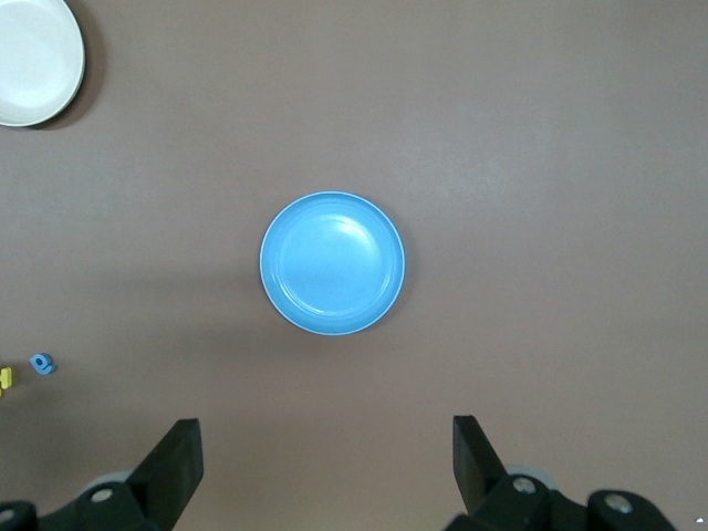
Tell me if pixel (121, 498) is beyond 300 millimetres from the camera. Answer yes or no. No.
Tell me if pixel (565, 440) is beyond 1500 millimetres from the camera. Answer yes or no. No.
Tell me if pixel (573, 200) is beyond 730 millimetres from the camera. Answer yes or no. No.
